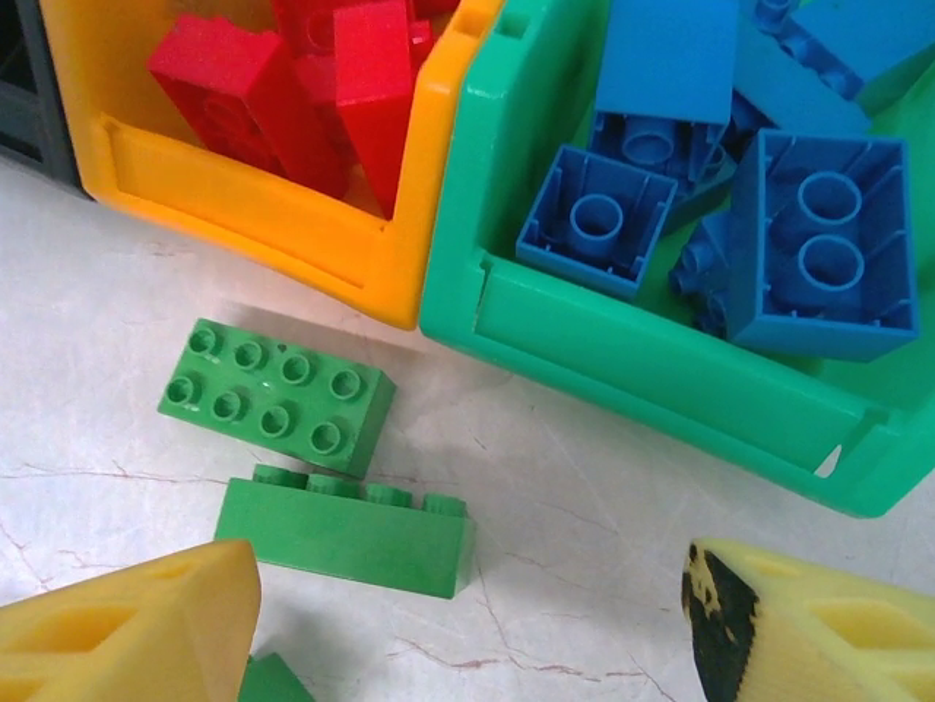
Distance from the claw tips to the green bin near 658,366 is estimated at 0.070 meters.
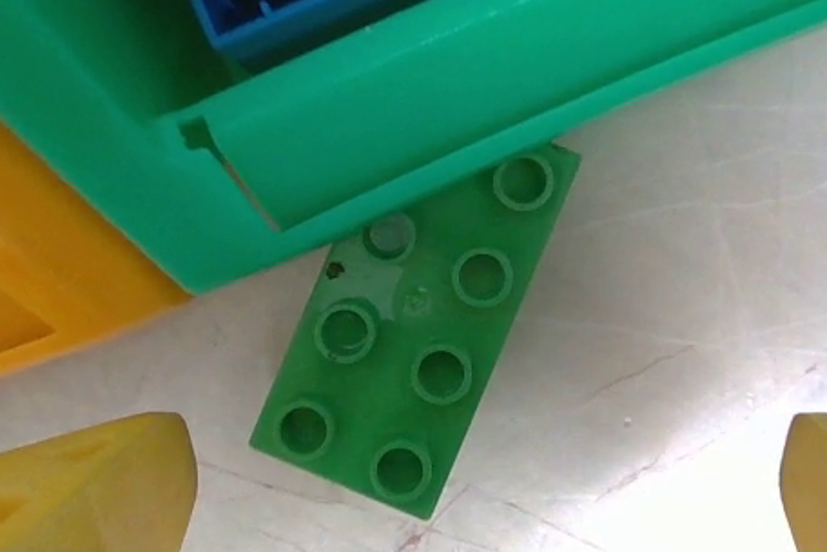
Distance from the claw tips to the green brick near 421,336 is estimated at 0.029 meters.
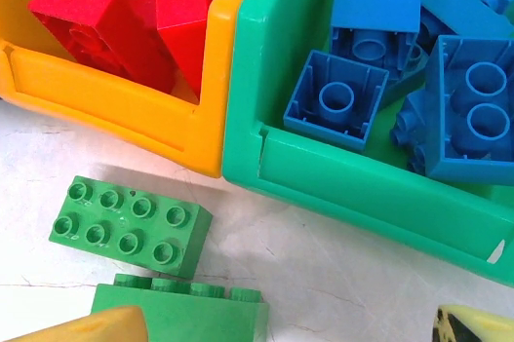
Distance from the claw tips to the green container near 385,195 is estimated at 0.063 meters.
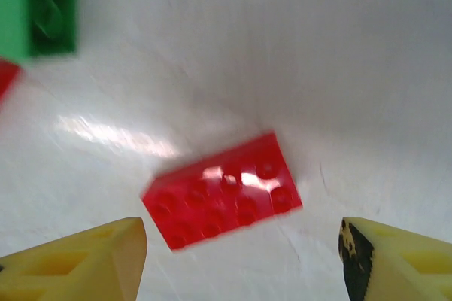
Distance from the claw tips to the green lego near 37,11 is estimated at 0.104 meters.
